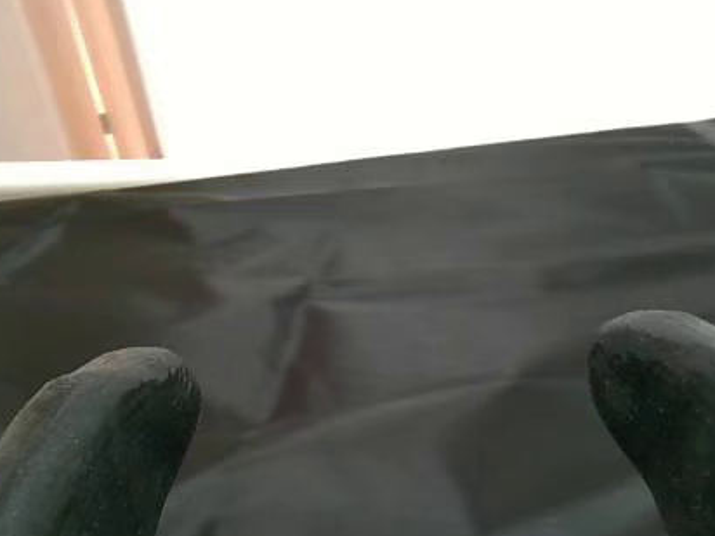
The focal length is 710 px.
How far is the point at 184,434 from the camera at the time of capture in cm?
9.5

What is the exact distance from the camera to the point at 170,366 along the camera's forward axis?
0.298ft

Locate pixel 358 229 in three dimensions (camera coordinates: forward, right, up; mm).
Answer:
(459, 0, 25)

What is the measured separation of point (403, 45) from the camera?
653 mm

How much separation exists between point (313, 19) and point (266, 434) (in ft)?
1.535

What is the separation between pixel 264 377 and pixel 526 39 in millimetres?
457

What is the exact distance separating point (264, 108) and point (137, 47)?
13.0cm

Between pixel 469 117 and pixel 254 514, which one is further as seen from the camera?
pixel 469 117

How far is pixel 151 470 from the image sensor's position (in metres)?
0.082

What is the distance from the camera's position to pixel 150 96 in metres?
0.679

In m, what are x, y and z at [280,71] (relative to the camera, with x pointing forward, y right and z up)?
(0.667, -0.073, 0.184)

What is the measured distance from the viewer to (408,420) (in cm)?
28.6

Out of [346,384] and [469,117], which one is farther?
[469,117]

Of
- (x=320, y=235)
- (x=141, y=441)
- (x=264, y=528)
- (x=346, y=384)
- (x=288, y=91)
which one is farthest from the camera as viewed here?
(x=288, y=91)

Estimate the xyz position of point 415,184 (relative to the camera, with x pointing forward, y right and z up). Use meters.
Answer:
(0.539, 0.043, 0.063)

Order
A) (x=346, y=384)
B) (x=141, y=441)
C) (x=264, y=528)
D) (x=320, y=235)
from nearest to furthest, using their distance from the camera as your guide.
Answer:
(x=141, y=441)
(x=264, y=528)
(x=346, y=384)
(x=320, y=235)

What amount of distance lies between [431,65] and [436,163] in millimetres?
119

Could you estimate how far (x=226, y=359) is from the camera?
0.335m

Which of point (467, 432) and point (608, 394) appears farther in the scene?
point (467, 432)

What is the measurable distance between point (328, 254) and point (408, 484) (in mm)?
204

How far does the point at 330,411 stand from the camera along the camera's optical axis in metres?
0.294

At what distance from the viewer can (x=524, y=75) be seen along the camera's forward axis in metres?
0.658

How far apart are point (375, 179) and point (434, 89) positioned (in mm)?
154
